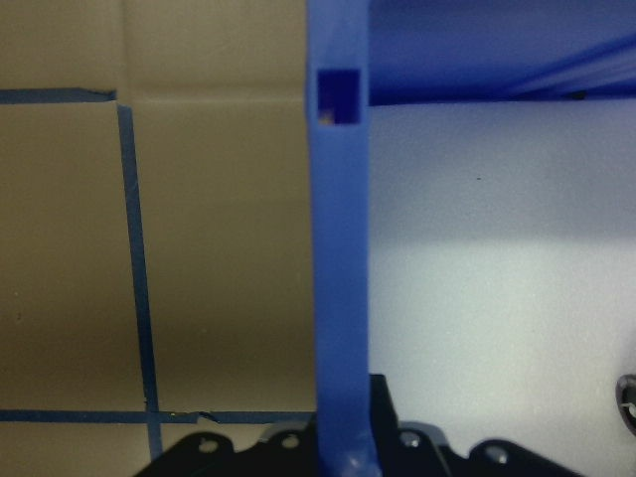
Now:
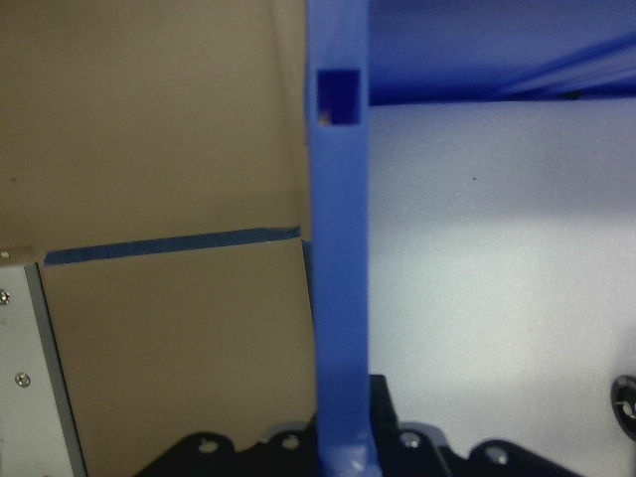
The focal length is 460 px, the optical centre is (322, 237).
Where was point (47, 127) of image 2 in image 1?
out of view
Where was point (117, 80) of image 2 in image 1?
out of view
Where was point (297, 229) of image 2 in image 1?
[114, 92]
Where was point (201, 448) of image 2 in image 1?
on the gripper
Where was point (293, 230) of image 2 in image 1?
[111, 92]
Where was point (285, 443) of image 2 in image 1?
on the gripper
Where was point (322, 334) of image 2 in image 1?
moved
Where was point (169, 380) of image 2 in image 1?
out of view
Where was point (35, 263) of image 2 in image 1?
out of view
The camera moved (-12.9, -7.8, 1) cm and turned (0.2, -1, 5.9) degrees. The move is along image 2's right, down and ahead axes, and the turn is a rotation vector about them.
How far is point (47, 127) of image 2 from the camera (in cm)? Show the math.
In image 1: out of view, so can't triangulate
Depth ≈ 30.3 cm
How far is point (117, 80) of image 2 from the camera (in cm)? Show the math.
In image 1: out of view, so can't triangulate
Depth ≈ 29.7 cm
